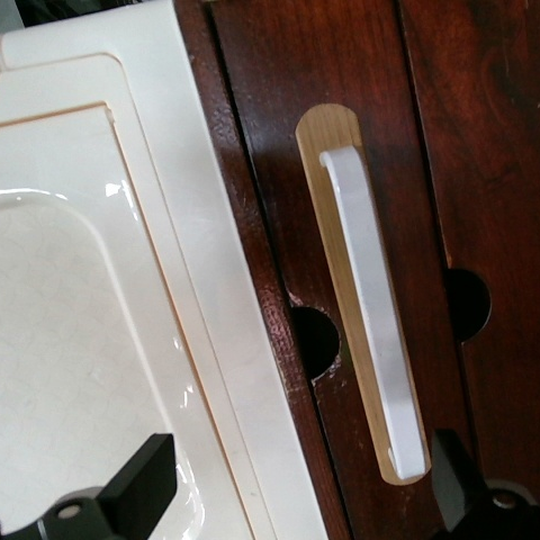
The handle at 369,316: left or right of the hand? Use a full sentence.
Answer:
To bring the tool in line with the handle at 369,316, nudge it right.
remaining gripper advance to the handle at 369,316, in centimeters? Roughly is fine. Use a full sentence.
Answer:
In the gripper's forward direction, the gap from the tips to the handle at 369,316 measures 3 centimeters.
